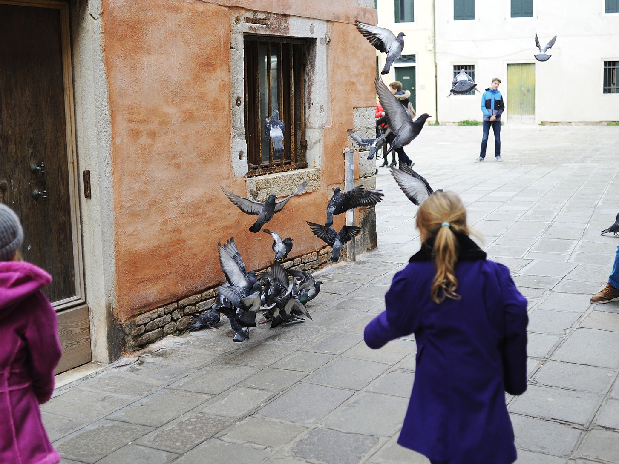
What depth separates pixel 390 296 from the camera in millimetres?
2690

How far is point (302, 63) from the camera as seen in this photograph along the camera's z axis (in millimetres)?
7579

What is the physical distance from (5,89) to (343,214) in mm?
4252

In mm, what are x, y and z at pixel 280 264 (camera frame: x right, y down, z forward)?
(-251, 282, 6864)

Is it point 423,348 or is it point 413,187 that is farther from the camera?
point 413,187

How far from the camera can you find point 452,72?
30.5 m

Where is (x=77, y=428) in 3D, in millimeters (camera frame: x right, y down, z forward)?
(-1227, 1038, 4143)

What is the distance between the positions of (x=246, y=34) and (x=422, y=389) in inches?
180

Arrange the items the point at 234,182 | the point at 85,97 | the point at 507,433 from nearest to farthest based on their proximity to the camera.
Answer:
1. the point at 507,433
2. the point at 85,97
3. the point at 234,182

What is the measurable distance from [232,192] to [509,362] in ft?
12.8

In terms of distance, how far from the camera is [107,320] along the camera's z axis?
513cm

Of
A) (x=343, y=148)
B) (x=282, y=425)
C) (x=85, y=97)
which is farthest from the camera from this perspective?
(x=343, y=148)

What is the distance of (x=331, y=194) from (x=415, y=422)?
528 cm

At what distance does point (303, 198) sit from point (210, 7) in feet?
7.13

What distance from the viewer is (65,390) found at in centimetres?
469

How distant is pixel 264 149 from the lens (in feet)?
23.4

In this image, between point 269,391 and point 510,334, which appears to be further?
point 269,391

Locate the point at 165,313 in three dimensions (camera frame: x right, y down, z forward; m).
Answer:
(-1.04, 0.59, 5.66)

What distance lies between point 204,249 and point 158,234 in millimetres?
575

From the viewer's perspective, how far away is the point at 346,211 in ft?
24.1

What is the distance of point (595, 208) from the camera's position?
35.6 ft

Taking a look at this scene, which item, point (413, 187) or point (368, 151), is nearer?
point (413, 187)

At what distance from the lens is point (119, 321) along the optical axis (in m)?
5.24
